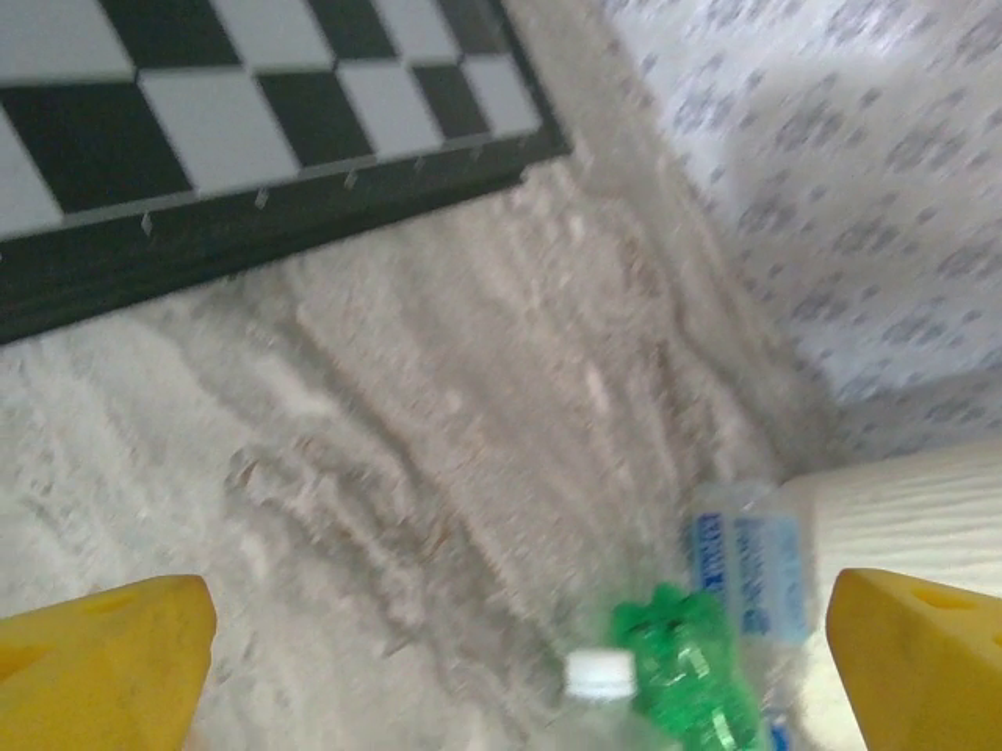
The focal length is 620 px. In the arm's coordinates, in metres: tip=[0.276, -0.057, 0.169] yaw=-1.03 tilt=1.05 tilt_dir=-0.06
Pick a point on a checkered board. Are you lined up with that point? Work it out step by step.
Checkered board: pixel (190, 141)
Going straight down, the gripper lands at: (178, 602)
Error right in the picture ≈ -0.034 m
Error up in the picture ≈ 0.139 m
Picture right, in the arm's axes = (cos(yaw), sin(yaw)) = (cos(-1.03), sin(-1.03)) = (0.515, -0.857)
Picture up, in the arm's axes = (-sin(yaw), cos(yaw)) = (0.857, 0.515)
Move = error right * picture right + error up * picture up = -0.034 * (0.515, -0.857) + 0.139 * (0.857, 0.515) = (0.102, 0.101) m
Goal = tip + move = (0.276, -0.057) + (0.102, 0.101) = (0.378, 0.044) m
Length of the move = sqrt(0.102^2 + 0.101^2) = 0.144 m
Lined up (within 0.02 m)? 0.144 >= 0.02, so no
